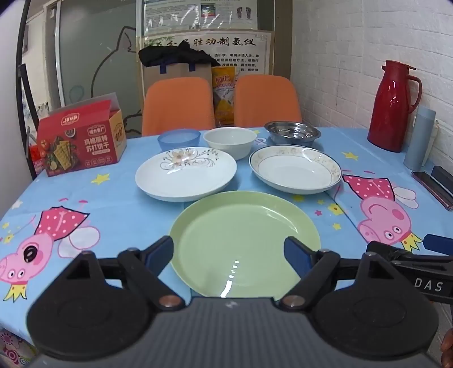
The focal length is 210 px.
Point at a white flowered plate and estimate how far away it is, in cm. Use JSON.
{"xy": [185, 174], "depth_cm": 39.9}
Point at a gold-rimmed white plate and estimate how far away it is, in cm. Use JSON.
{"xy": [296, 170], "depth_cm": 41.0}
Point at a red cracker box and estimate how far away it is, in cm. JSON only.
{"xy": [82, 141], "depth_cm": 39.6}
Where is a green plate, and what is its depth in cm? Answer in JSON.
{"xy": [243, 241], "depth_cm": 26.2}
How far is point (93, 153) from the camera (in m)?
0.420
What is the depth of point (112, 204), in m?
0.319
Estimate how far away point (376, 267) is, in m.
0.077
